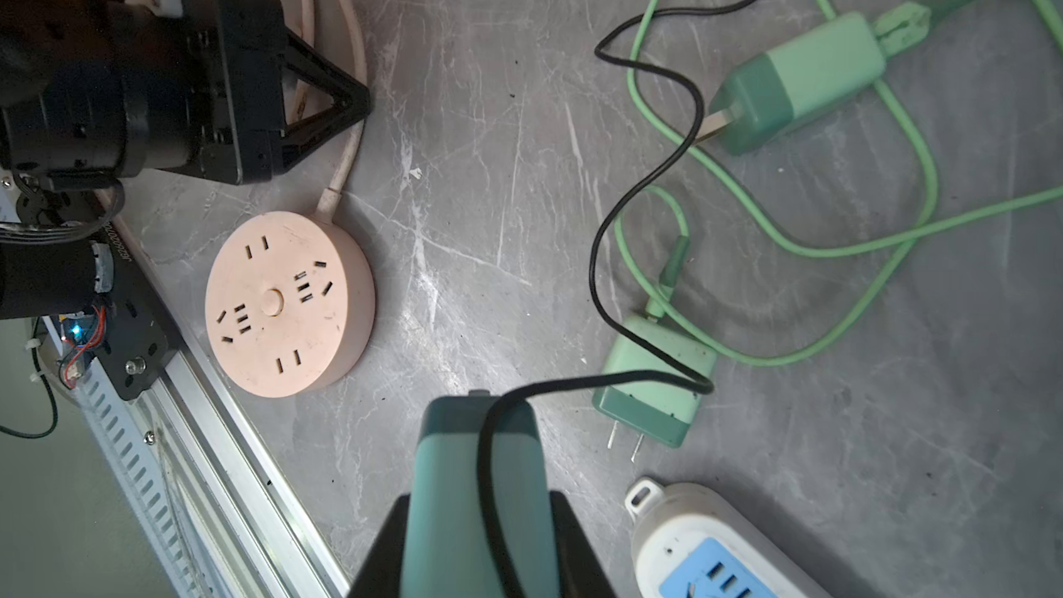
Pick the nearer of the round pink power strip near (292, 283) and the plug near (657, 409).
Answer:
plug
